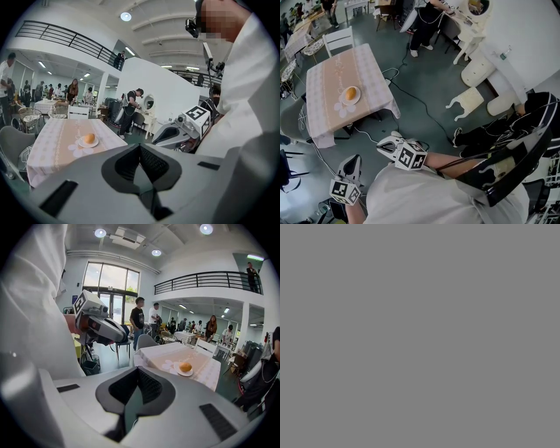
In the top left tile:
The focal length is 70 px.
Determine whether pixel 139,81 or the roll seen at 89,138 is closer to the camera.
roll seen at 89,138
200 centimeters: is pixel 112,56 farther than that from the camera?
Yes
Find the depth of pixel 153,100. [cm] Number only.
235.9
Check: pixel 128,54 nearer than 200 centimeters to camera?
No
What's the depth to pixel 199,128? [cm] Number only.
12.8
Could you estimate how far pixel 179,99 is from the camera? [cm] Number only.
200.6
